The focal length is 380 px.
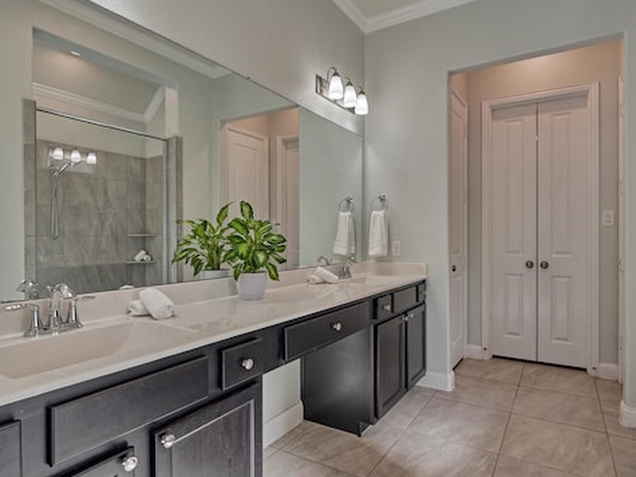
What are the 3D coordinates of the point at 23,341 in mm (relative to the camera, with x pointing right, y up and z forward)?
(-790, -278, 1108)

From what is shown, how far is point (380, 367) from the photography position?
80.9 inches

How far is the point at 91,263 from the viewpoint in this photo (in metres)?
1.40

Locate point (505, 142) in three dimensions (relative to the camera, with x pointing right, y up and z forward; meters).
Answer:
(1.66, 0.84, 3.14)

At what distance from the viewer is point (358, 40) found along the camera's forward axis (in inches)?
114

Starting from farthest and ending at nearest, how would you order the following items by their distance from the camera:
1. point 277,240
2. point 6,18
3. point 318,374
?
point 318,374 → point 277,240 → point 6,18

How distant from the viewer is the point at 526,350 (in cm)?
307

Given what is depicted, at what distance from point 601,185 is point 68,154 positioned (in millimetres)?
3328

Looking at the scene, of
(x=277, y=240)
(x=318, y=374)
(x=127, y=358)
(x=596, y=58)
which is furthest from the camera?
(x=596, y=58)

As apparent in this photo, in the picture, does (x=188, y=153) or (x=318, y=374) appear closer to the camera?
(x=188, y=153)

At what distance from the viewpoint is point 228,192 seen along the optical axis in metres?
1.88

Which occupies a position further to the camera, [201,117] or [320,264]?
[320,264]

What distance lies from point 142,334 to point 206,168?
2.70ft

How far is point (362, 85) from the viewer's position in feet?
9.75

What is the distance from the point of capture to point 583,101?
9.18 feet

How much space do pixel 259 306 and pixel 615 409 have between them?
2.33 meters

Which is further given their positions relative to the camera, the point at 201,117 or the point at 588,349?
the point at 588,349

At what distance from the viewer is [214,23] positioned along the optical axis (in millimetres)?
1796

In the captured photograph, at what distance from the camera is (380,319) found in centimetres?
203

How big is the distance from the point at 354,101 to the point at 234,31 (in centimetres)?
106

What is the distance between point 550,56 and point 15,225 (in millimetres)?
3576

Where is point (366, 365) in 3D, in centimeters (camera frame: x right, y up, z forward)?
(27, -68, 201)

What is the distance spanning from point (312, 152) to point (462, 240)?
62.3 inches
